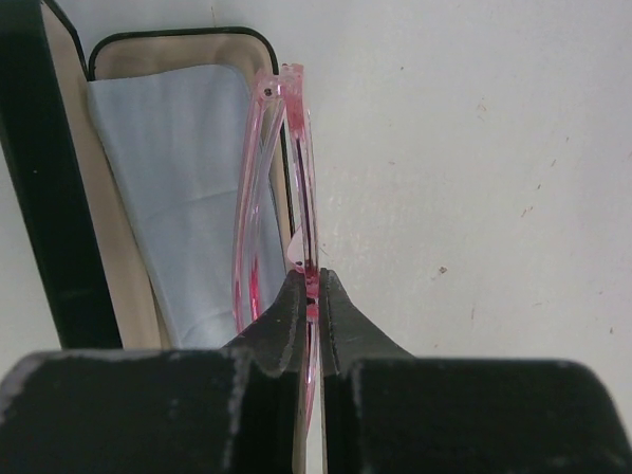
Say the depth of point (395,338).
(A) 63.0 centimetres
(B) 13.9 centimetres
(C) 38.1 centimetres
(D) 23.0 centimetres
D
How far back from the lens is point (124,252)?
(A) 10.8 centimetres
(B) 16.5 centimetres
B
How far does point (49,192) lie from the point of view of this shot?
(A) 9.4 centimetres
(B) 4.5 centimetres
A
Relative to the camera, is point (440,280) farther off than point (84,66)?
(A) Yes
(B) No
A
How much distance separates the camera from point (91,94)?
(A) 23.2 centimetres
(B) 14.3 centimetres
B
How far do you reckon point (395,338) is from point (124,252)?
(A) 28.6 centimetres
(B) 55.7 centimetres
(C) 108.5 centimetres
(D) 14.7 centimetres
D
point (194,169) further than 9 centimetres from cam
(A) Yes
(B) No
A
